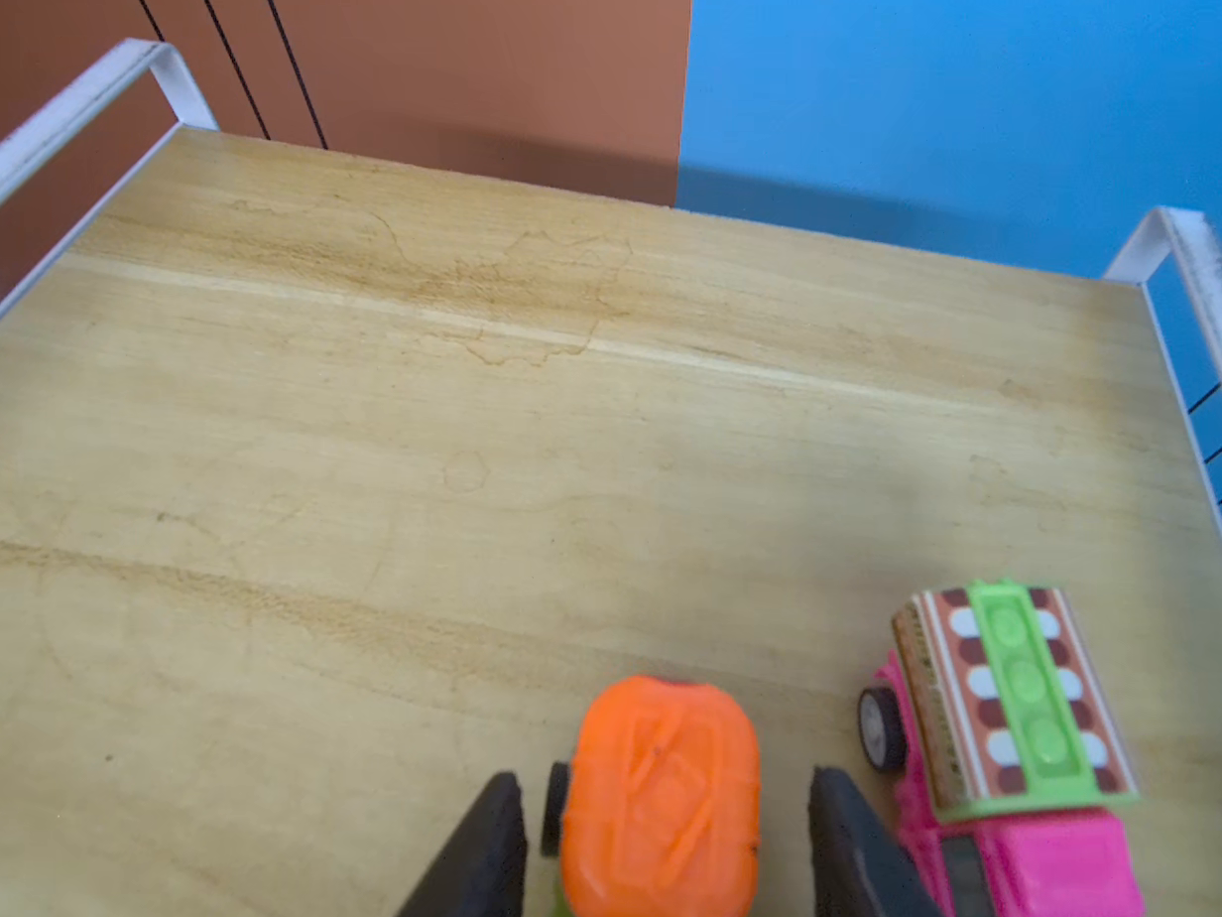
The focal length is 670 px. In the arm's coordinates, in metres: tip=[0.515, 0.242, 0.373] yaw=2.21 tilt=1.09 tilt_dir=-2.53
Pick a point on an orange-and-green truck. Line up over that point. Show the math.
Orange-and-green truck: pixel (659, 814)
Where the gripper would land: (673, 809)
Error right in the image ≈ -0.003 m
Error up in the image ≈ -0.002 m
Image right, in the arm's axes = (cos(yaw), sin(yaw)) = (cos(2.21), sin(2.21)) = (-0.597, 0.803)
Image up, in the arm's axes = (-sin(yaw), cos(yaw)) = (-0.803, -0.597)
Move = error right × image right + error up × image up = -0.003 × (-0.597, 0.803) + (-0.002) × (-0.803, -0.597) = (0.003, -0.001) m
New position = tip + move = (0.515, 0.242) + (0.003, -0.001) = (0.518, 0.241) m
Length of the move = √(0.003² + (-0.001)²) = 0.003 m
Lined up before the move (within 0.02 m)? 0.003 < 0.02, so yes
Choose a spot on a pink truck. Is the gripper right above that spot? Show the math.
Pink truck: pixel (1015, 772)
Where the gripper would land: (673, 809)
Error right in the image ≈ 0.046 m
Error up in the image ≈ 0.003 m
Image right, in the arm's axes = (cos(yaw), sin(yaw)) = (cos(2.21), sin(2.21)) = (-0.597, 0.803)
Image up, in the arm's axes = (-sin(yaw), cos(yaw)) = (-0.803, -0.597)
Move = error right × image right + error up × image up = 0.046 × (-0.597, 0.803) + 0.003 × (-0.803, -0.597) = (-0.030, 0.035) m
New position = tip + move = (0.515, 0.242) + (-0.030, 0.035) = (0.485, 0.277) m
Length of the move = √((-0.030)² + 0.035²) = 0.046 m
Lined up (within 0.02 m)? 0.046 ≥ 0.02, so no
